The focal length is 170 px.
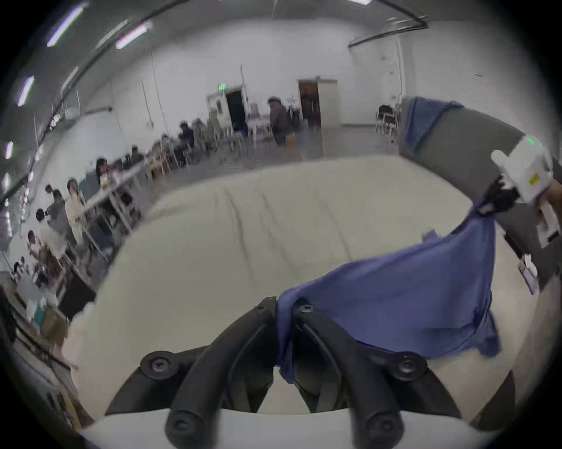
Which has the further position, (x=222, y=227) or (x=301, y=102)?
(x=301, y=102)

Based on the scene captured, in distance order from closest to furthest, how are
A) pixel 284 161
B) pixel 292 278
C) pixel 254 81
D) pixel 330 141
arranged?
pixel 292 278 < pixel 284 161 < pixel 330 141 < pixel 254 81

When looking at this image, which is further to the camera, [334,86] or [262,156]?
[334,86]

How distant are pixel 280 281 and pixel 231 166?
126.39 inches

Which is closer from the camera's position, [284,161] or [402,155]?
[402,155]

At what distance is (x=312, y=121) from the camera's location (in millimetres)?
5883

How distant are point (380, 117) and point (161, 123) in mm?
8616

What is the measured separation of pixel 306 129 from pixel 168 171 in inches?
188.06

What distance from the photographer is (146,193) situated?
313.4cm

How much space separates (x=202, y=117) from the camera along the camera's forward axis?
5147 millimetres

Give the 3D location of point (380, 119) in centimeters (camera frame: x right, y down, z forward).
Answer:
(372.6, -396.2, 469.6)

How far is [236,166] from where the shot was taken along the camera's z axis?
3114mm

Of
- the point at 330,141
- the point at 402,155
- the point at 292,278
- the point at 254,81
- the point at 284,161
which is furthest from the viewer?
the point at 254,81

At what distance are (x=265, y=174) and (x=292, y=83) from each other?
6.352m

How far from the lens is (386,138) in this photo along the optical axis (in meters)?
4.118

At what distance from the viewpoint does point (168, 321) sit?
0.344 metres

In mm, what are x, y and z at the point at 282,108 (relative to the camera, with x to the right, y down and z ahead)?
(23, -2756, 3301)

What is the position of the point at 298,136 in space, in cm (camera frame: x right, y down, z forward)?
(52.4, -271.3, 465.8)

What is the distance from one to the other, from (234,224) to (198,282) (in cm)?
27.4

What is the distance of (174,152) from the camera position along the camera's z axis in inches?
147.78

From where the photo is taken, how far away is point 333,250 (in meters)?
0.474

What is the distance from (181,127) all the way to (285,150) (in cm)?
286.5

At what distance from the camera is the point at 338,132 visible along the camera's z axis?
191.91 inches
